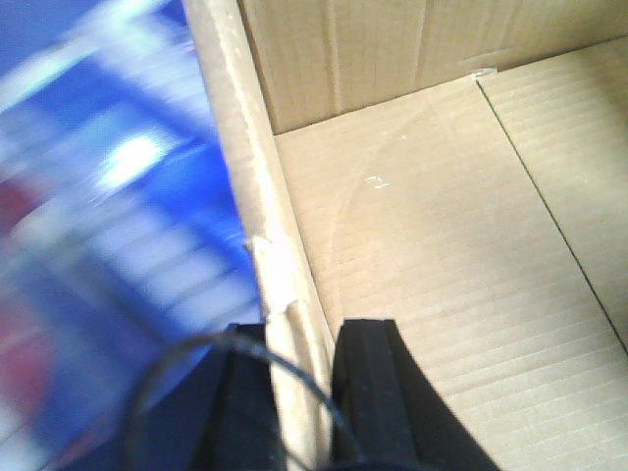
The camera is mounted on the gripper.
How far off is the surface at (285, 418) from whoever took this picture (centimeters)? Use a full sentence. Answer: From the lens, the surface at (285, 418) is about 8.3 centimetres away.
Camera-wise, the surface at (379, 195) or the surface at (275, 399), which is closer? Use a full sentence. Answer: In this photo, of the surface at (379, 195) and the surface at (275, 399), the one closer to the camera is the surface at (275, 399).
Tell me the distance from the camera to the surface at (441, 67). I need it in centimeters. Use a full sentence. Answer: The surface at (441, 67) has a depth from the camera of 32.1 centimetres.
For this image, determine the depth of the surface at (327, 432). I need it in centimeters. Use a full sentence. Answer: The surface at (327, 432) lies at roughly 8.6 centimetres from the camera.
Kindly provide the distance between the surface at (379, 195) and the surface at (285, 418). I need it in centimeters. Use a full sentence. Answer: The 3D distance between the surface at (379, 195) and the surface at (285, 418) comes to 23.9 centimetres.
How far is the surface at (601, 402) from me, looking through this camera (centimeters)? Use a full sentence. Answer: Seen from the camera, the surface at (601, 402) lies at a depth of 25.7 centimetres.
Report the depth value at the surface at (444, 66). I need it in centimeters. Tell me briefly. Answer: The depth of the surface at (444, 66) is 32.1 centimetres.
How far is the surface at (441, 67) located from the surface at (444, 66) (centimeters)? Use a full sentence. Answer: In the real scene, the surface at (441, 67) and the surface at (444, 66) are separated by 0.2 centimetres, point to point.
